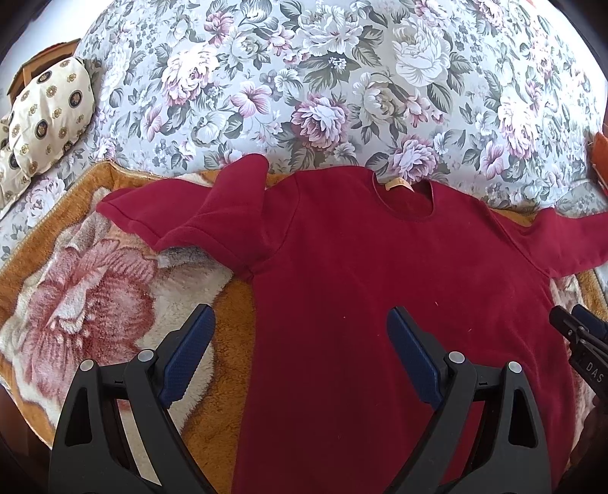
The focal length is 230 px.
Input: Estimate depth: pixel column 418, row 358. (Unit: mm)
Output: 77 mm
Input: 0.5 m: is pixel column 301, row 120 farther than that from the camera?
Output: nope
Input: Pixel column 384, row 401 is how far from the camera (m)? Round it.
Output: 0.12 m
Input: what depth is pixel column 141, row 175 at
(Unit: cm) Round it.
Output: 37 cm
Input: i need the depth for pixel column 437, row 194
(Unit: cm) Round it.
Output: 31 cm
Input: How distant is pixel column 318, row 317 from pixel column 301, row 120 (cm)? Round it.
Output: 27 cm
